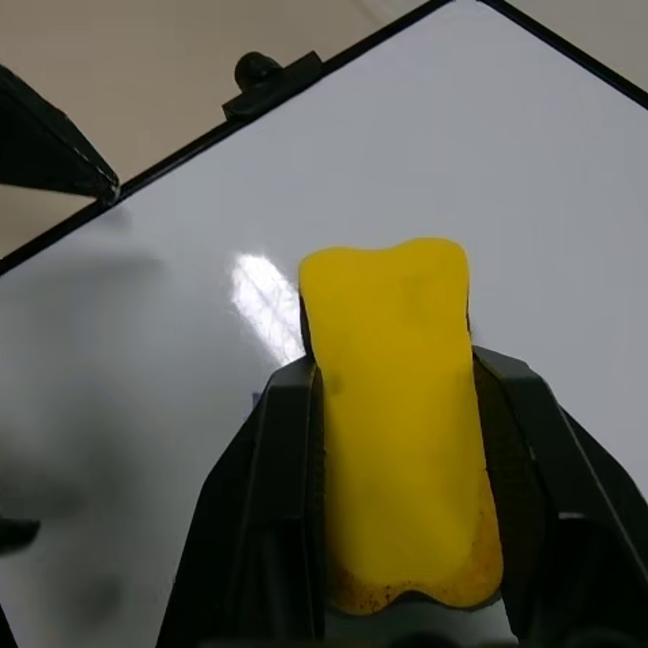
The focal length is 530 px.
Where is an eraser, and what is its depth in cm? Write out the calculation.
Pixel: (396, 407)
Opposite edges: (383, 249), (418, 592)
Size in pixels = √((418 - 383)² + (592 - 249)²) = 345 px
True size ≈ 6.2 cm
Distance = focal length × true size / size in pixels = 530 × 6.2 / 345 = 9.5 cm
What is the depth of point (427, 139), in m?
0.146
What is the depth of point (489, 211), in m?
0.135
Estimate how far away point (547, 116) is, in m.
0.148
